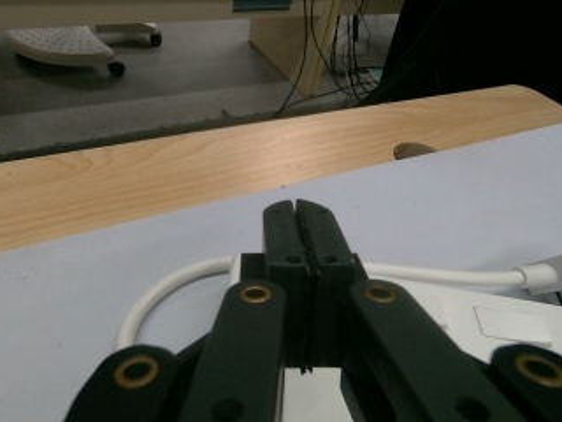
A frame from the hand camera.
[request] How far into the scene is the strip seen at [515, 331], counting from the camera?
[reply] The camera is 0.164 metres from the strip seen at [515, 331].
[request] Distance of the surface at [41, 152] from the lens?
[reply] It's about 1.149 metres away.
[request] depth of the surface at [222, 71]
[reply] About 1.726 metres from the camera.
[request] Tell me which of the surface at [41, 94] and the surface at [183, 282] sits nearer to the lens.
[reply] The surface at [183, 282].
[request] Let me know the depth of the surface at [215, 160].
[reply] Close to 0.283 metres.
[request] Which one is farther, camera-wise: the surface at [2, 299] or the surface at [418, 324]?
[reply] the surface at [2, 299]
